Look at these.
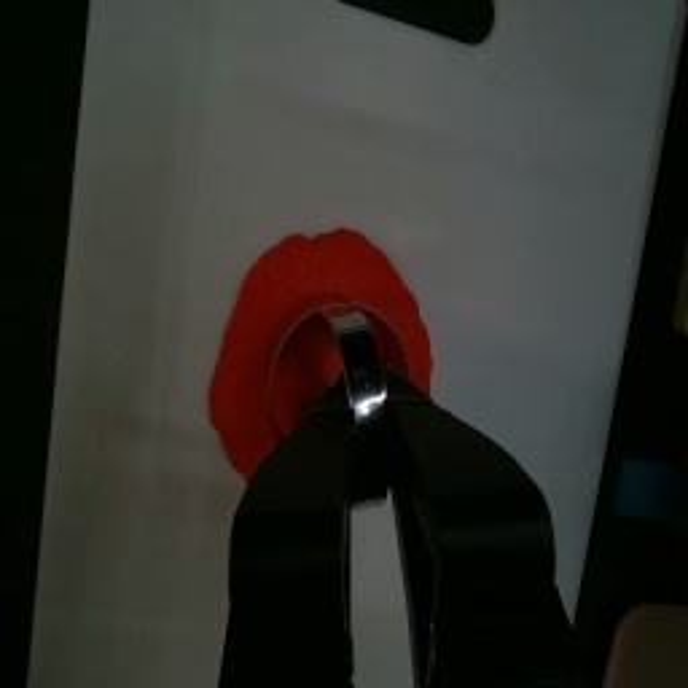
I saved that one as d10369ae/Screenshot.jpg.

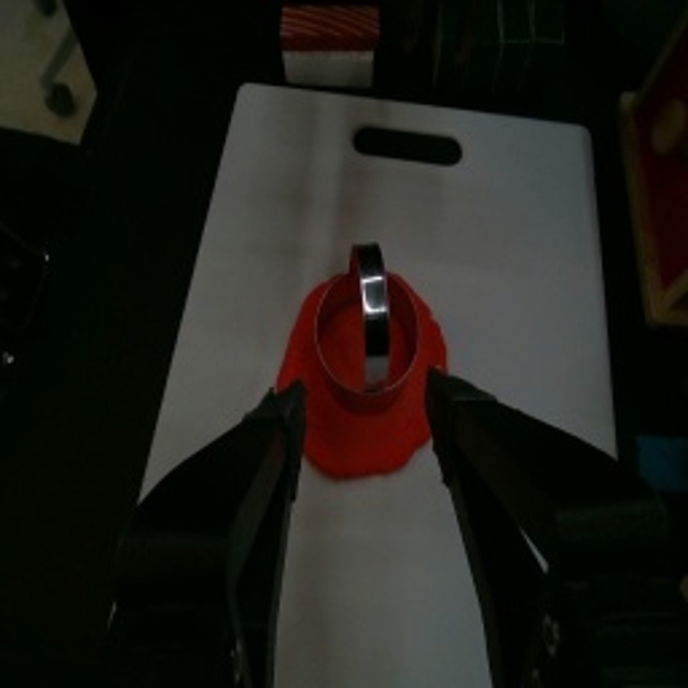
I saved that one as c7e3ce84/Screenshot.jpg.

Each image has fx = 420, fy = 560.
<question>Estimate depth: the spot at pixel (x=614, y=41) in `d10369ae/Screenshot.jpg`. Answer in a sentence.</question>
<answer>The spot at pixel (x=614, y=41) in `d10369ae/Screenshot.jpg` sits about 21.3cm away.</answer>
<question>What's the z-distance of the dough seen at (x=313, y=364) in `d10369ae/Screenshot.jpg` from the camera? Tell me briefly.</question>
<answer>Roughly 19.8cm.</answer>
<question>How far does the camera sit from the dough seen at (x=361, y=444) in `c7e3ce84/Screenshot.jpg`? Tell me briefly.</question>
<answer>24.3cm.</answer>
